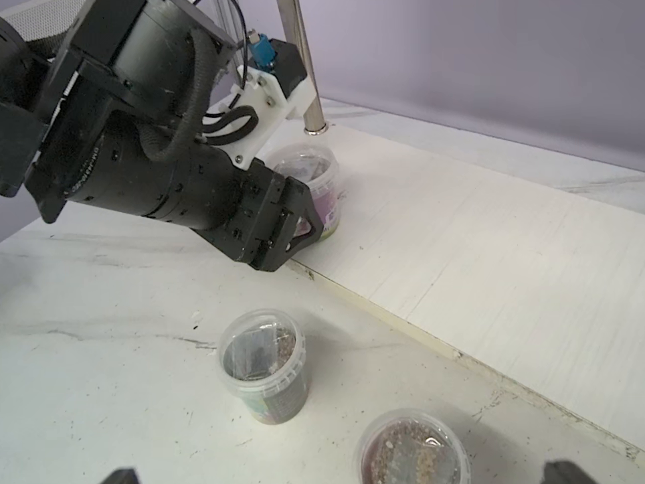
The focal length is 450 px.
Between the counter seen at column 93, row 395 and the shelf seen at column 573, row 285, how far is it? 42.4 centimeters.
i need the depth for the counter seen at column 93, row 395 42.6 centimeters.
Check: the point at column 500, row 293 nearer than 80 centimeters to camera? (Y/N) Y.
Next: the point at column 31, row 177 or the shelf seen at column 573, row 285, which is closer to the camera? The point at column 31, row 177.
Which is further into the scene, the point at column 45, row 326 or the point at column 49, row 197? The point at column 45, row 326.
